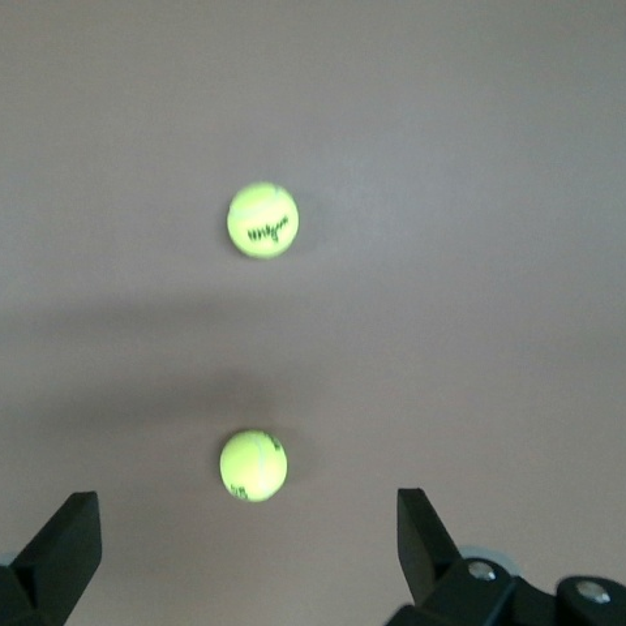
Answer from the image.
Would a 10 cm advance of the TCP along its approach vector fall short of the ball at (262, 218)?
Yes

Is the gripper pointing at the ball at (262, 218) tightly enough, meaning within 4.9 cm?
No

